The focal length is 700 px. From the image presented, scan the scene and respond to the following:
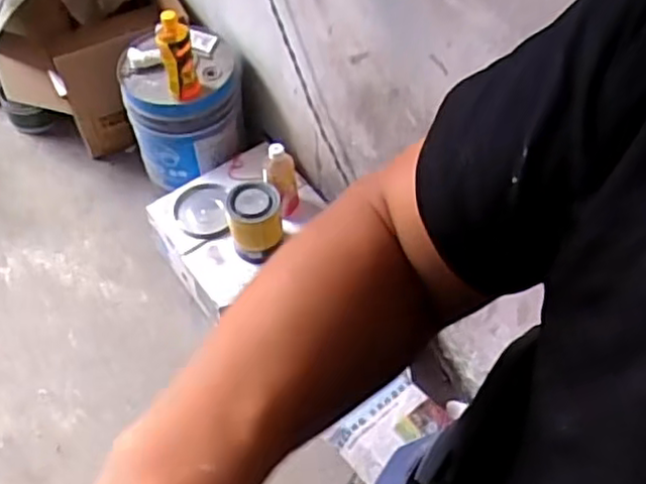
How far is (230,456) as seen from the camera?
10.66 inches

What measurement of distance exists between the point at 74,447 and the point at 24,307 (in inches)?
14.53

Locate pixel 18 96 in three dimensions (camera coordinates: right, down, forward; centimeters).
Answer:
(-76.6, -36.7, 172.6)

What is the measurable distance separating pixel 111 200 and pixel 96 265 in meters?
0.16

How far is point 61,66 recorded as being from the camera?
5.312 feet

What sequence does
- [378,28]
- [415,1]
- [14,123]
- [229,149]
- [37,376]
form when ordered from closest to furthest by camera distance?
1. [415,1]
2. [378,28]
3. [37,376]
4. [229,149]
5. [14,123]

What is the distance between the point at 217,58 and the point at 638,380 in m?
1.47

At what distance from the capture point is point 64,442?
1.38 meters

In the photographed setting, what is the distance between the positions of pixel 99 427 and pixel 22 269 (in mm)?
466

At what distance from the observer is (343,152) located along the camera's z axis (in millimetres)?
1398

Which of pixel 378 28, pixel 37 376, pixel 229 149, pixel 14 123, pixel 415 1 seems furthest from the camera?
pixel 14 123

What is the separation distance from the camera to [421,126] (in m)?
1.11

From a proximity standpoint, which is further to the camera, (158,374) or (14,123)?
(14,123)

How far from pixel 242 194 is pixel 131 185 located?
1.672 ft

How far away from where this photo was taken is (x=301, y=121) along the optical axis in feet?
5.07

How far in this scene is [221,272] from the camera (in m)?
1.44

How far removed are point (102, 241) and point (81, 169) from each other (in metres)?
0.22

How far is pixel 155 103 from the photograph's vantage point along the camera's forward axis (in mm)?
1502

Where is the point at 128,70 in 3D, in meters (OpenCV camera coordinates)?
(-0.434, -0.384, 1.539)

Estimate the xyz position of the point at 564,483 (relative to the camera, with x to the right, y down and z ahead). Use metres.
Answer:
(0.092, 0.092, 0.268)

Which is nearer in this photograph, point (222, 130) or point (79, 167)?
point (222, 130)

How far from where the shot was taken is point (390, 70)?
43.90 inches

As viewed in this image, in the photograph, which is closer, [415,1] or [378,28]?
[415,1]
